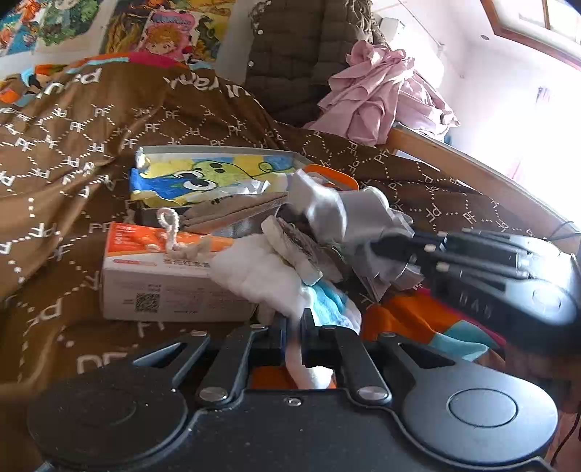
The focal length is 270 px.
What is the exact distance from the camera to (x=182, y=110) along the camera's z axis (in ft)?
1.781

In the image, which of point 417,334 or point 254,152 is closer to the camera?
point 417,334

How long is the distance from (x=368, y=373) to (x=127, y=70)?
2.607ft

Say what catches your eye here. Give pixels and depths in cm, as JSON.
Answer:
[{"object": "pink garment", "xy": [378, 101], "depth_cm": 62.2}, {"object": "wooden bed rail", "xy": [454, 162], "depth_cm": 56.0}, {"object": "brown patterned blanket", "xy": [73, 145], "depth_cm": 33.3}, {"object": "shallow box", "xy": [218, 150], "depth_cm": 52.0}, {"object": "dark puffer jacket", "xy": [297, 55], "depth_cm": 76.3}, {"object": "grey cloth", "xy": [334, 206], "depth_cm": 16.8}]

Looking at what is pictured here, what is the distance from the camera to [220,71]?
3.299 feet

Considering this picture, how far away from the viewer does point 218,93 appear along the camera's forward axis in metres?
0.623

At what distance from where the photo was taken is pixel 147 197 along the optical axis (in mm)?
263

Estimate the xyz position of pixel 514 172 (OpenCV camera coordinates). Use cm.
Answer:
(222.1, -79.1, 197.5)

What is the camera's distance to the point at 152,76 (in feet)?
1.752

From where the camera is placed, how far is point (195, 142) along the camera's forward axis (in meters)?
0.535

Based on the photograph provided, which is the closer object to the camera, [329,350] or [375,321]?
[329,350]

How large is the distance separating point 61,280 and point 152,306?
0.287 feet

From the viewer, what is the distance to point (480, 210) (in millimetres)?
438

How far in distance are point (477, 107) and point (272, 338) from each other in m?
3.265

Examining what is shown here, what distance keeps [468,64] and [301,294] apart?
11.400 ft

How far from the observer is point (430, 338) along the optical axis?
0.802 feet

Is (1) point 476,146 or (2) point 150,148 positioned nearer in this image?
(2) point 150,148

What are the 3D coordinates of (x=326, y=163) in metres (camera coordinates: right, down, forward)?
(0.078, -0.206, 0.620)
